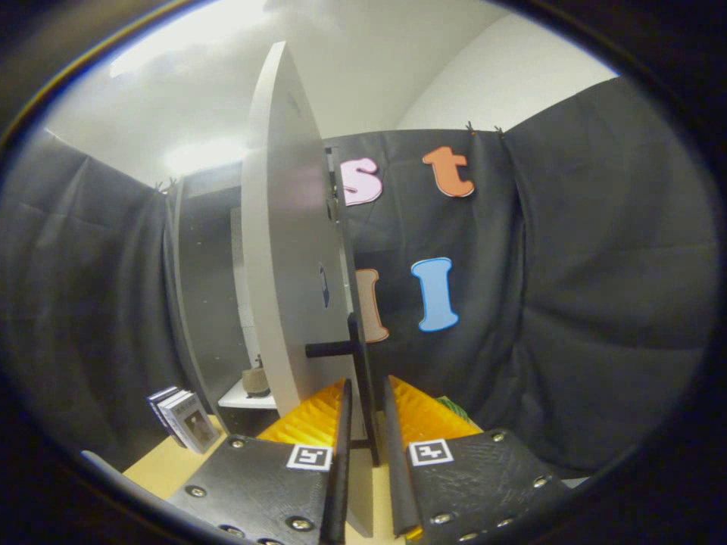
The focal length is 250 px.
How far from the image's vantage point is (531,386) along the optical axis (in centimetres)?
74.8

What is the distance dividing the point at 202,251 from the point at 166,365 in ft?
2.351

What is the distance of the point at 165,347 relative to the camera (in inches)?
30.17

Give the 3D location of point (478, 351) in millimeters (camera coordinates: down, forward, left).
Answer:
(344, 836, -442)

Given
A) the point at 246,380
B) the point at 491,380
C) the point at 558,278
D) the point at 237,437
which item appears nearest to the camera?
the point at 237,437

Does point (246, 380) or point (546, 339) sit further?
point (546, 339)

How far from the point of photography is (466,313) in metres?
0.847

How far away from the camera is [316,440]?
74mm

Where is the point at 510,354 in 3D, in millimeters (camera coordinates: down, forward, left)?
(382, 843, -606)

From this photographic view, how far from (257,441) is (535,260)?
0.978m

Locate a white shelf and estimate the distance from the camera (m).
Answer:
(237,399), 0.433 m

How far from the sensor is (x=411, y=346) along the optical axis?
88.0 centimetres

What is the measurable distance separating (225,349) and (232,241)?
38.3 cm

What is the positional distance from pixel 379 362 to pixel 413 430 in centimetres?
88.5

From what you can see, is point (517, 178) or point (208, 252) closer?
point (208, 252)

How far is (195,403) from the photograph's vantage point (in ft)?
1.779

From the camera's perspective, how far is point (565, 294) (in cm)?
62.7

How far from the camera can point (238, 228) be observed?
0.717 metres
